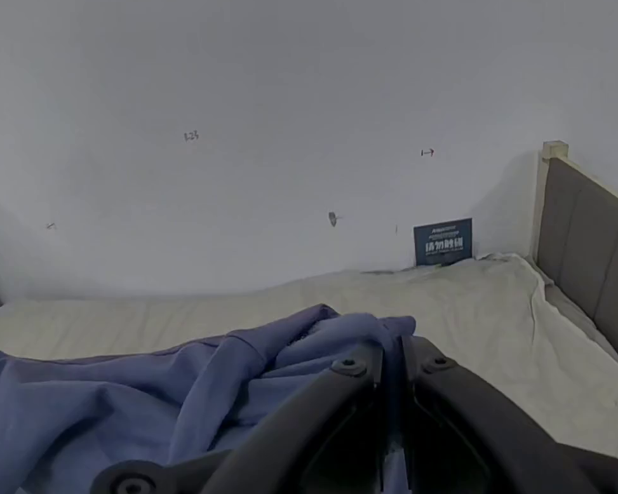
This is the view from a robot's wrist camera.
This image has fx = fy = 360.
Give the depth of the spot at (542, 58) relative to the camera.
70.7 cm.
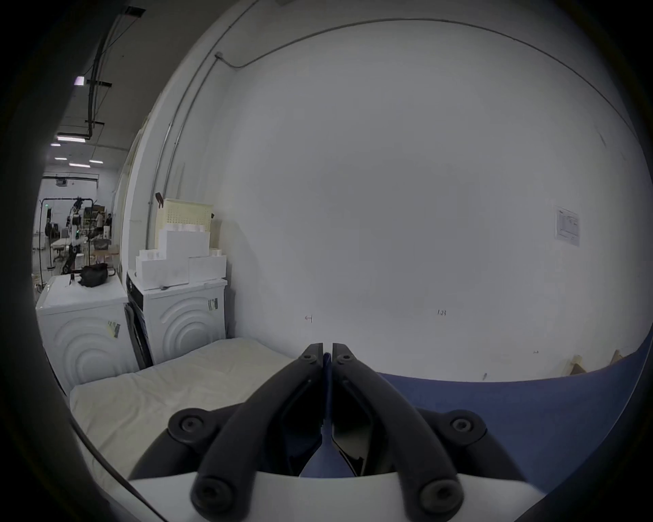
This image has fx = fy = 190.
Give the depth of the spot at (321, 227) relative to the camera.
95.4 cm.
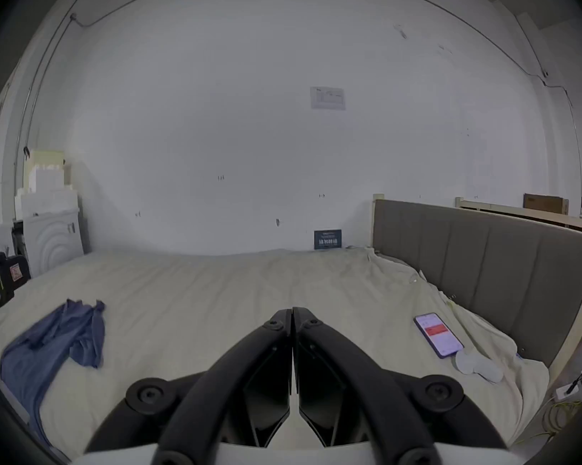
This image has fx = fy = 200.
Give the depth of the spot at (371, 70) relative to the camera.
105.2 cm.
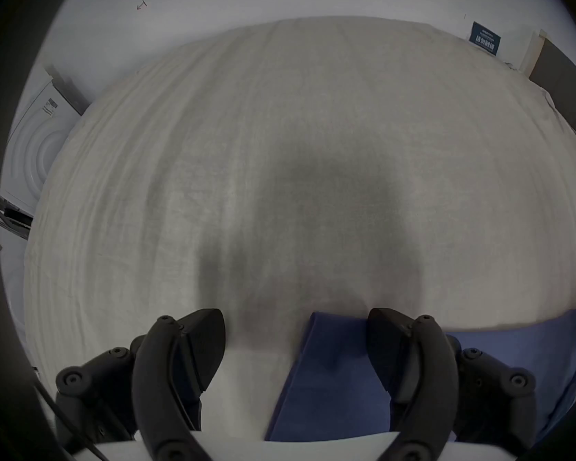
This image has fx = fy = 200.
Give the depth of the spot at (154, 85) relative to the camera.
25.0 cm.
